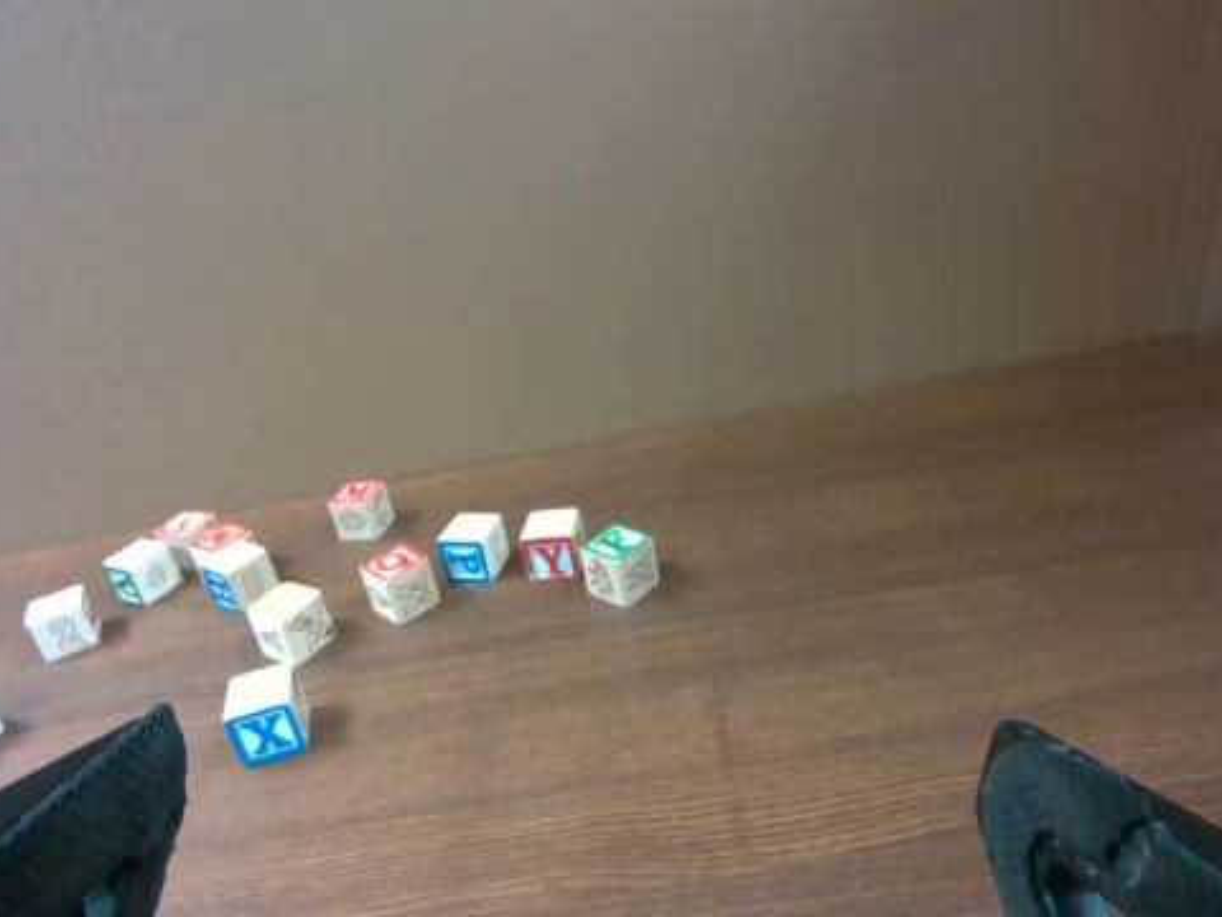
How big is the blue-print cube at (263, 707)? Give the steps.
Physical size ≈ 4.0 cm
Opposite edges: (253, 673), (279, 759)
Size in pixels = √((279 − 253)² + (759 − 673)²) = 90 px
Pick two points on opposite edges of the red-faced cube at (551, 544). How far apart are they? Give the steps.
Physical size ≈ 3.9 cm
Opposite edges: (551, 510), (551, 579)
Size in pixels = 579 − 510 = 69 px
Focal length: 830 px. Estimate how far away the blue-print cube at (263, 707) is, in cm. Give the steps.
Depth = focal length × physical size / size in pixels = 830 × 4.0 / 90 = 36.9 cm
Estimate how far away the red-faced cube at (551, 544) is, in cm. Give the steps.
Depth = focal length × physical size / size in pixels = 830 × 3.9 / 69 = 46.9 cm
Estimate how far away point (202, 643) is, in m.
0.476
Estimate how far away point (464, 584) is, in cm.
48.3
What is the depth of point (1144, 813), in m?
0.070
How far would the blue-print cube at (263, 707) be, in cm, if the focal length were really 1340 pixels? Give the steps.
Depth = focal length × physical size / size in pixels = 1340 × 4.0 / 90 = 59.6 cm
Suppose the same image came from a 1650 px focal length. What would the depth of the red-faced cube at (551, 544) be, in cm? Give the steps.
Depth = focal length × physical size / size in pixels = 1650 × 3.9 / 69 = 93.3 cm
